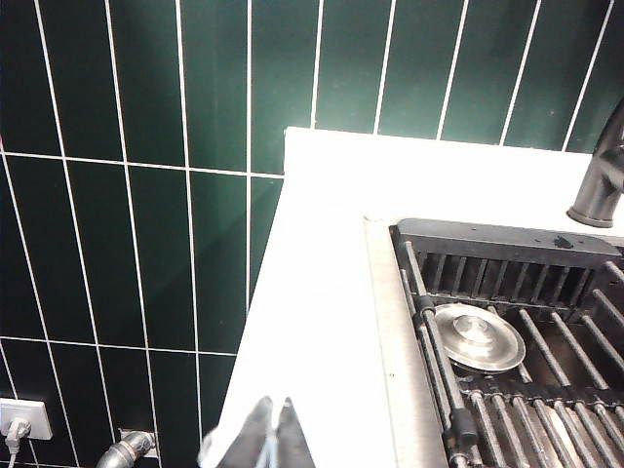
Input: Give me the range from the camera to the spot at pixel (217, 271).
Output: 642 mm.
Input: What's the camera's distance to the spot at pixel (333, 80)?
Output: 521 mm.
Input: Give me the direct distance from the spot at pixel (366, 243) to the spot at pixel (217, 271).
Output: 298 mm.
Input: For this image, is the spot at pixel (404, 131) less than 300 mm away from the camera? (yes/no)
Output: No.
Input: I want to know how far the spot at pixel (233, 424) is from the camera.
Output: 229 mm.
